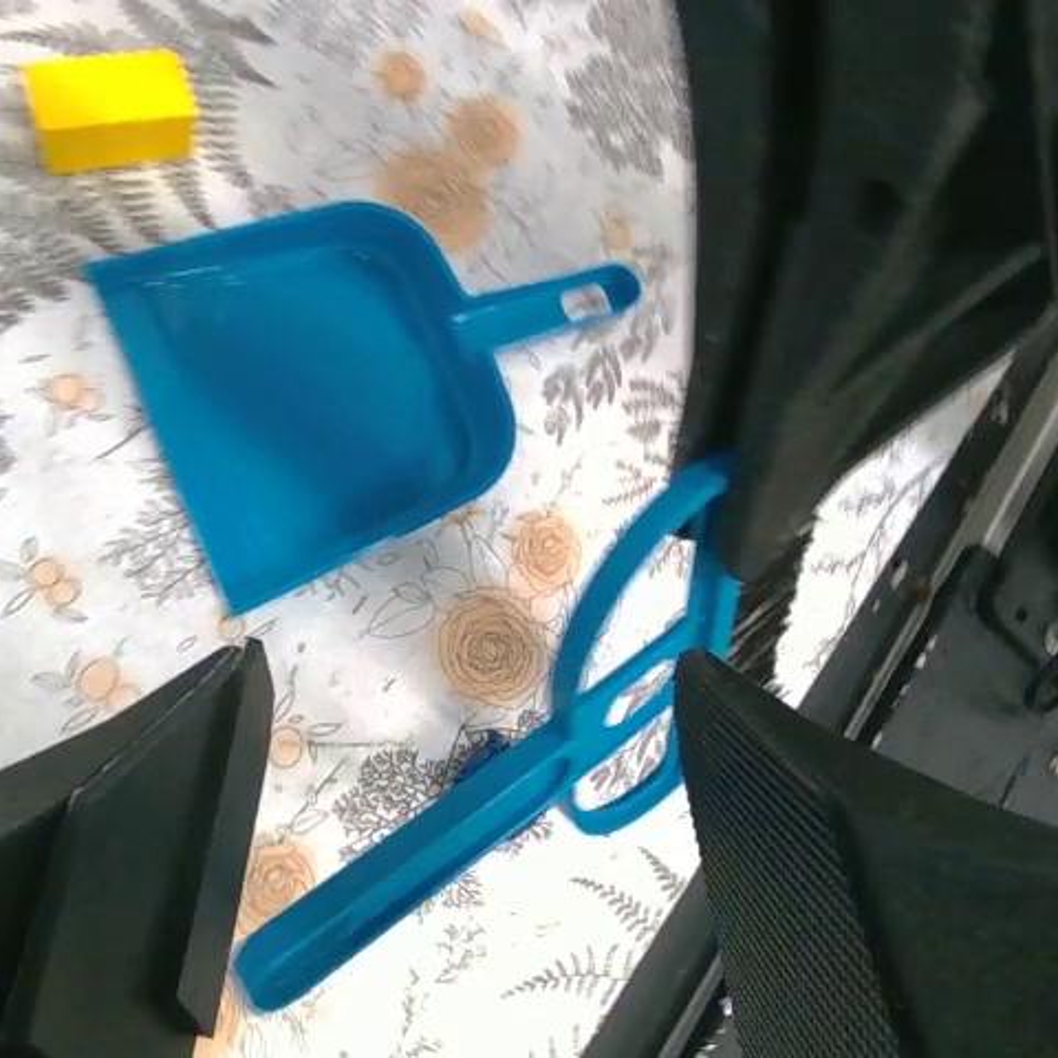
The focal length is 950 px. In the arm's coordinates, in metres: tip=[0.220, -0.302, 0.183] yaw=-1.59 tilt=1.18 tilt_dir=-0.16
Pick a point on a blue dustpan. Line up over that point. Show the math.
Blue dustpan: at (311, 397)
Going straight down, the gripper lands at: (304, 736)
Offset right in the picture ~ -0.004 m
Offset up in the picture ~ 0.115 m
Picture right, in the arm's axes = (cos(yaw), sin(yaw)) = (cos(-1.59), sin(-1.59)) = (-0.019, -1.000)
Picture up, in the arm's axes = (-sin(yaw), cos(yaw)) = (1.000, -0.019)
Move = offset right * picture right + offset up * picture up = -0.004 * (-0.019, -1.000) + 0.115 * (1.000, -0.019) = (0.115, 0.002) m
Target = tip + move = (0.220, -0.302) + (0.115, 0.002) = (0.335, -0.300) m
Distance to move = sqrt(0.115**2 + 0.002**2) = 0.115 m
Lined up already (within 0.02 m)? 0.115 >= 0.02, so no
